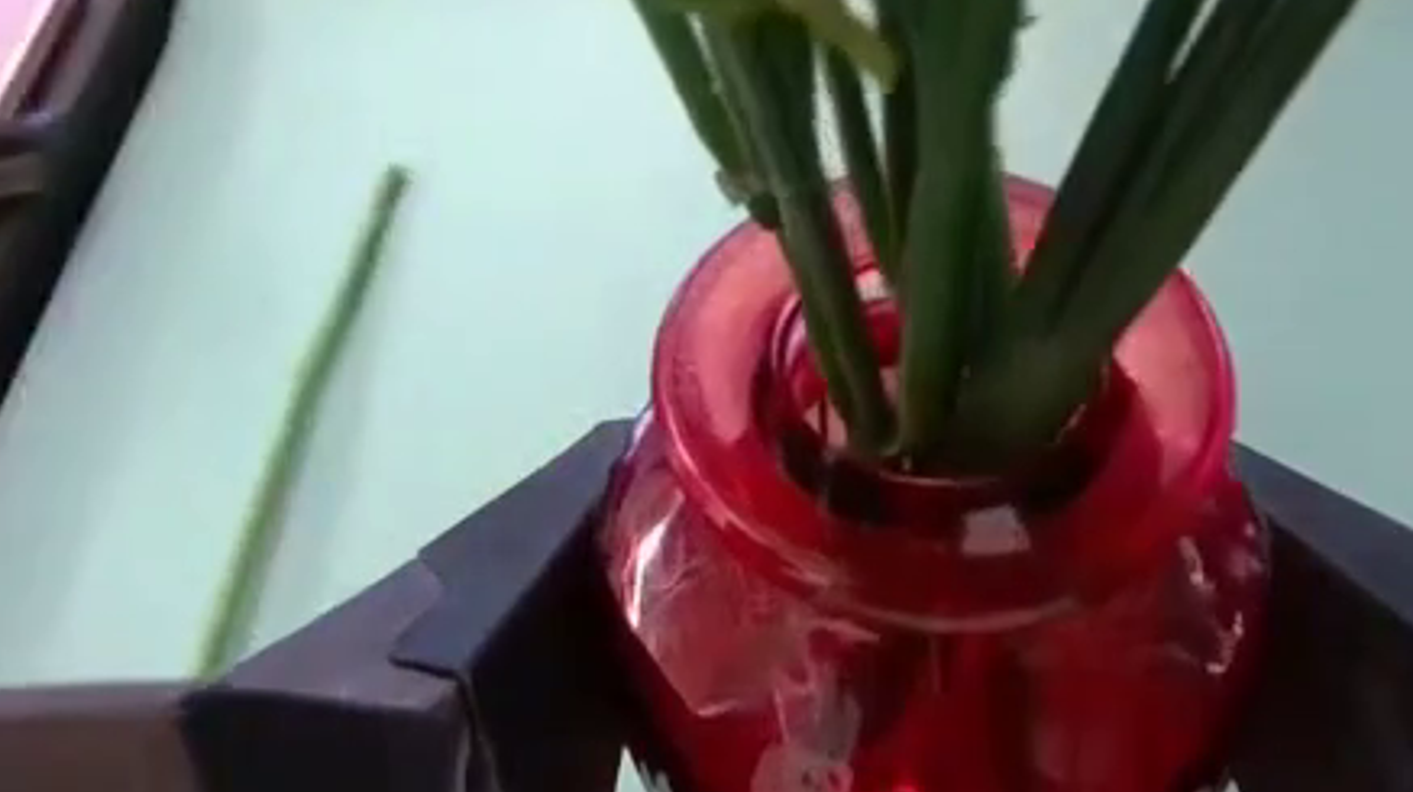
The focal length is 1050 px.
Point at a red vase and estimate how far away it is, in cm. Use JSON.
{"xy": [942, 657], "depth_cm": 7.0}
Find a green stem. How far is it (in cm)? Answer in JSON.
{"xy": [237, 599], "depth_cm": 19.1}
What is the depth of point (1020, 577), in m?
0.068
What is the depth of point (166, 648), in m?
0.187
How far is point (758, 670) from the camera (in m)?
0.073
